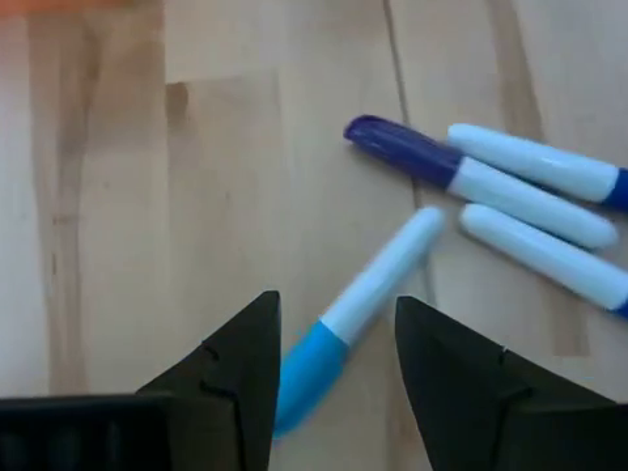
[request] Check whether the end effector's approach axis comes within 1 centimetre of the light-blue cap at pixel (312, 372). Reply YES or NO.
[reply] NO
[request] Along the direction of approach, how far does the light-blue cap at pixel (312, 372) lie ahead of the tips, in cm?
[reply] 1.0
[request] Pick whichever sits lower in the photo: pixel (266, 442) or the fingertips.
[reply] pixel (266, 442)
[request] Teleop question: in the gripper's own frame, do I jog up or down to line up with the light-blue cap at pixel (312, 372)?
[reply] down
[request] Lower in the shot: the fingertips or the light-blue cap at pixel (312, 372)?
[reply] the light-blue cap at pixel (312, 372)
